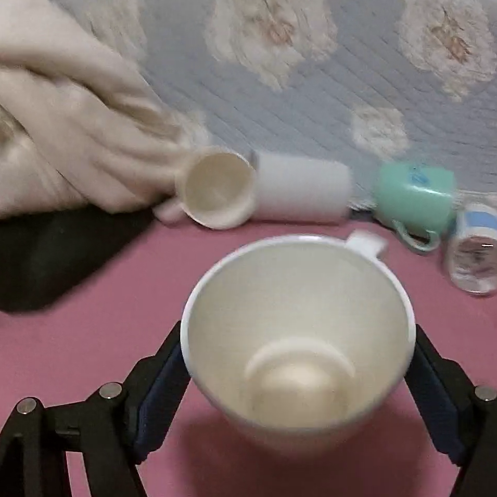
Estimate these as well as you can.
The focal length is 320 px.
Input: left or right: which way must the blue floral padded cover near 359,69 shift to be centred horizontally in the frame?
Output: left
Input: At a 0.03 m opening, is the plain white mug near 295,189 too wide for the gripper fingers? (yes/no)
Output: yes
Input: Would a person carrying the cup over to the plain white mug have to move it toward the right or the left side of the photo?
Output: left
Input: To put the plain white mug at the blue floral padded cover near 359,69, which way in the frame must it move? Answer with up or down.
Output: up
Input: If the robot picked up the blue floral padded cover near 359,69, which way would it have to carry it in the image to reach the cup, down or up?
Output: down
